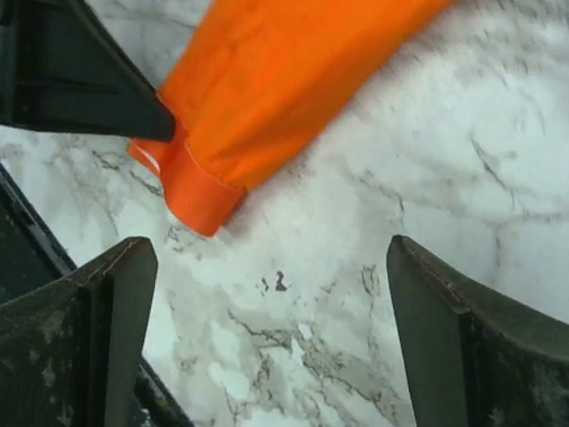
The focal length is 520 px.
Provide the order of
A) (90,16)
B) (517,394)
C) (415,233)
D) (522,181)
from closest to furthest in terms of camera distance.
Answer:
(517,394), (522,181), (415,233), (90,16)

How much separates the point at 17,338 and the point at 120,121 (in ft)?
0.68

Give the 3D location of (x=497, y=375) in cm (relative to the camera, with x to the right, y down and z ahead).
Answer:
(2.8, 2.1, 6.9)

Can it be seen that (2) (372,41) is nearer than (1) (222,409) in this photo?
Yes

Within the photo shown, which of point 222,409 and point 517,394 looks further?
point 222,409

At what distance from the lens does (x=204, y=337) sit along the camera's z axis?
27.6cm

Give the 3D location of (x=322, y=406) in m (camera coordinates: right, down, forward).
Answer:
(0.017, 0.086, 0.236)

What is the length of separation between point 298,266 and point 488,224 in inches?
3.49

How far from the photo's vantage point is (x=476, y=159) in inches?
8.06

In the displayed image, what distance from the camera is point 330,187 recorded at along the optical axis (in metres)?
0.24

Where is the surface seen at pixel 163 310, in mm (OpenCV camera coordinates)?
(-68, 54, 294)

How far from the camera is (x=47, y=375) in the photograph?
3.30 inches

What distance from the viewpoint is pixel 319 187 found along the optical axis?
0.24 m

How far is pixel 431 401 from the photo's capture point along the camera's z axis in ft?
0.34

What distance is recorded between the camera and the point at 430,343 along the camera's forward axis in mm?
102

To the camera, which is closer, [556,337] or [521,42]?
[556,337]

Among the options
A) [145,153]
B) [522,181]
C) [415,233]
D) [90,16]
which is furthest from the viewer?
[145,153]

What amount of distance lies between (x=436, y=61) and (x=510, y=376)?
0.18 metres

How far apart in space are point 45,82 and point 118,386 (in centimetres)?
18.4

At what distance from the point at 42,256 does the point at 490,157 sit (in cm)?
30.8

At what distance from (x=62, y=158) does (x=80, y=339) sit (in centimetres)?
29.3

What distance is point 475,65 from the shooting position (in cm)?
20.7

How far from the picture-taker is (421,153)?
8.58 inches
